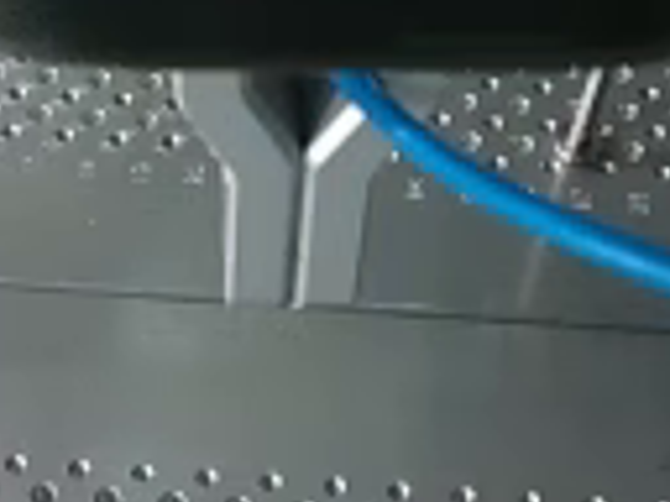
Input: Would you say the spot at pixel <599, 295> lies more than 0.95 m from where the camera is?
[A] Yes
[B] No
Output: B
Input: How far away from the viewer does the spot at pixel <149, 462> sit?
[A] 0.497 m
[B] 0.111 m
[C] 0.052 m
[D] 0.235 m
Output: A
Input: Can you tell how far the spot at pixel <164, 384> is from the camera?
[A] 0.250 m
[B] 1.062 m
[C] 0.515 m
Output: C
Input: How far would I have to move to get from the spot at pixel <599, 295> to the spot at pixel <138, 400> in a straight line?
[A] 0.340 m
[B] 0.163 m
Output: B
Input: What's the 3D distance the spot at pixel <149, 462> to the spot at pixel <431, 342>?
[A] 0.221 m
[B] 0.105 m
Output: B
